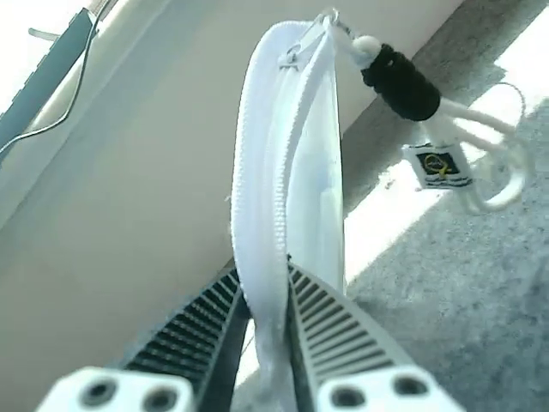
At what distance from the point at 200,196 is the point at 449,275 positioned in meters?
0.295

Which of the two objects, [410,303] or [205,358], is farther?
[410,303]

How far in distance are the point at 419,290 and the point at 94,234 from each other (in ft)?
1.176

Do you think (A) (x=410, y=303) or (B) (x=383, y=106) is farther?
(B) (x=383, y=106)

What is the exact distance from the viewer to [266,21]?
1.359ft

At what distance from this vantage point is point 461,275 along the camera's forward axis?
0.269 meters

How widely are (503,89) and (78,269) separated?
487mm

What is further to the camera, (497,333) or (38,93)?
(38,93)

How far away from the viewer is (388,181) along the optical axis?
0.386 m

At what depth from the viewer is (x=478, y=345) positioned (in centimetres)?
23.5

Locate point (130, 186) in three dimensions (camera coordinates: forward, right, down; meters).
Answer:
(0.443, -0.163, -0.021)

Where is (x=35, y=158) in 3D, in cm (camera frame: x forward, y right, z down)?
(36.9, -22.6, -4.4)

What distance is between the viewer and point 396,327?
0.283 metres

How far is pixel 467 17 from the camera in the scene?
454mm

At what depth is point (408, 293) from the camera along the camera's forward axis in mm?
293

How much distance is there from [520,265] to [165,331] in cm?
23.5

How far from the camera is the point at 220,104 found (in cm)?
43.4
